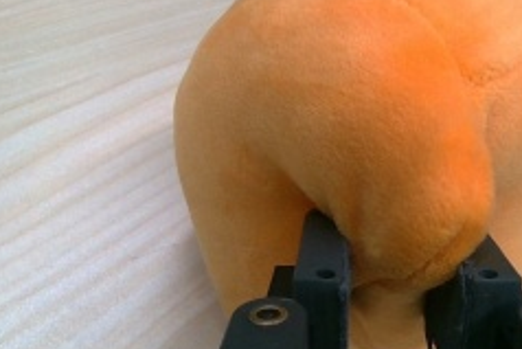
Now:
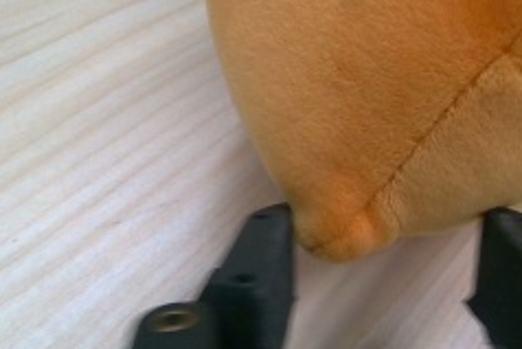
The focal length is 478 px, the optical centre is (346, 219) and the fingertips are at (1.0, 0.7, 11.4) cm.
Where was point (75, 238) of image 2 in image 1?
[100, 268]
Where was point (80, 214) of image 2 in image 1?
[105, 248]
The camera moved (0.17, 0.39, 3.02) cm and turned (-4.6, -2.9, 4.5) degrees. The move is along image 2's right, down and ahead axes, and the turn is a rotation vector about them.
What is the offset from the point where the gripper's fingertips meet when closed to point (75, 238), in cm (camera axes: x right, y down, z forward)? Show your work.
In image 1: (100, 268)
Lens distortion: small
With the camera's turn undone = (100, 268) rotated by (4.6, 2.9, -4.5) degrees = (134, 246)
Shift in x = 134 - 75 = 59 px
Pixels from centre = 134 - 346 = -212 px
Depth = (focal length · move right - pixels from centre · move ahead) / shift = (478 · 0.17 - (-212) · 3.02) / 59 = (81.26 - (-640.24)) / 59 = 721.5 / 59 = 12.2 cm
Right of the camera = (x - centre x) · depth / focal length = (75 - 346) · 12.2 / 478 = -6.9 cm
Down from the camera = (y - centre y) · depth / focal length = (238 - 219) · 12.2 / 478 = 0.5 cm
From the fingertips = (right, down, depth) - fingertips = (-6.9, 0.5, 12.2) - (1.0, 0.7, 11.4) = (-7.9, -0.2, 0.8) cm
Between the fingers? no
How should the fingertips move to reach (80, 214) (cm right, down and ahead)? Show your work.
In image 1: (105, 248)
Lens distortion: small
With the camera's turn undone = (105, 248) rotated by (4.6, 2.9, -4.5) degrees = (137, 227)
Shift in x = 137 - 80 = 57 px
Pixels from centre = 137 - 346 = -209 px
Depth = (focal length · move right - pixels from centre · move ahead) / shift = (478 · 0.17 - (-209) · 3.02) / 57 = (81.26 - (-631.18)) / 57 = 712.44 / 57 = 12.5 cm
Right of the camera = (x - centre x) · depth / focal length = (80 - 346) · 12.5 / 478 = -7.0 cm
Down from the camera = (y - centre y) · depth / focal length = (214 - 219) · 12.5 / 478 = -0.1 cm
From the fingertips = (right, down, depth) - fingertips = (-7.0, -0.1, 12.5) - (1.0, 0.7, 11.4) = (-8.0, -0.8, 1.1) cm
Between the fingers? no
